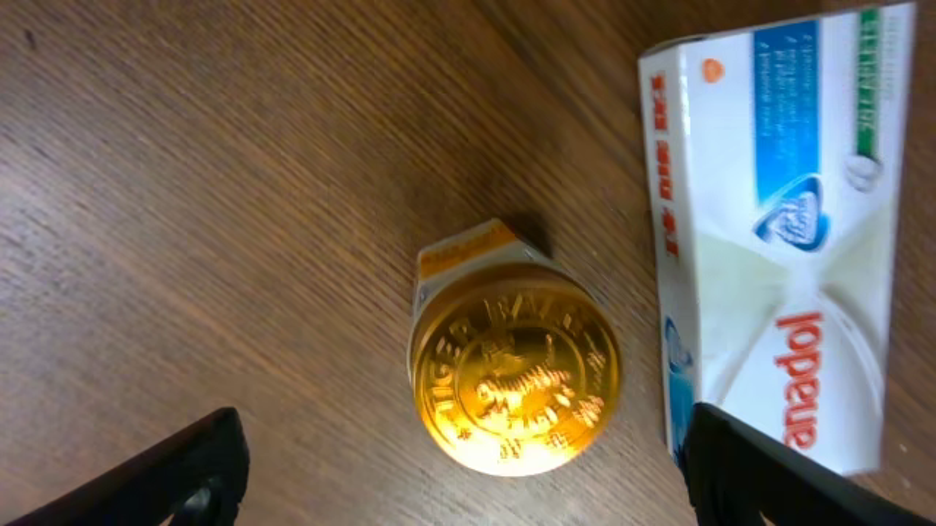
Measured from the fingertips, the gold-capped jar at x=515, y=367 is 2 cm away.
